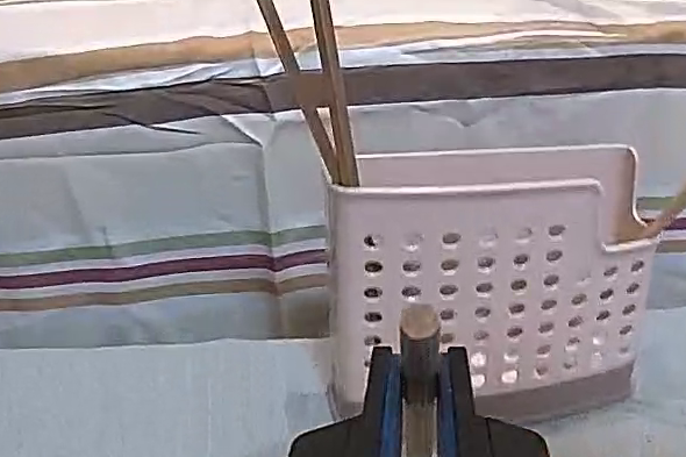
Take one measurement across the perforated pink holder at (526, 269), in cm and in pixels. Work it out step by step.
Physical size ~ 14.2 cm
Opposite edges: (488, 150), (497, 401)
Size in the image = sqrt((497 - 488)**2 + (401 - 150)**2) = 251 px
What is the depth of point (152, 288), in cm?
55.5
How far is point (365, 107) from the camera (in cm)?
54.0
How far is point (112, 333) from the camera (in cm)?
55.8
